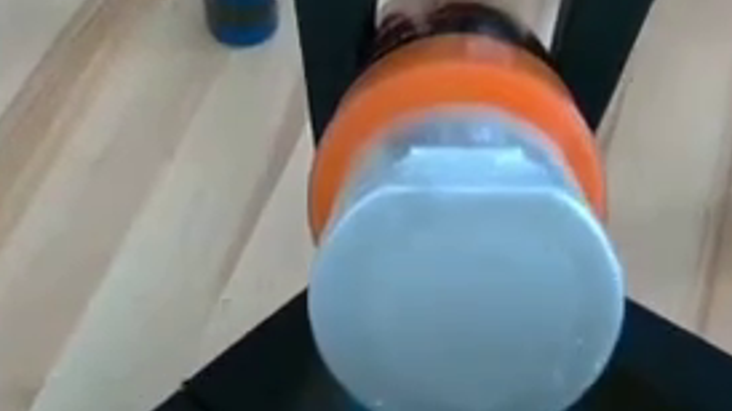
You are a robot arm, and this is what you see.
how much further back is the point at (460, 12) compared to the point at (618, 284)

roughly 4.6 cm

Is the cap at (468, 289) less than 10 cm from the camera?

yes

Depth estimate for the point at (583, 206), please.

roughly 7.2 cm

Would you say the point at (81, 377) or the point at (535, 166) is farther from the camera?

the point at (81, 377)

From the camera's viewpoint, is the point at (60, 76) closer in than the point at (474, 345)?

no

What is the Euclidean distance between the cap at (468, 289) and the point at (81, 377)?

roughly 28.8 cm

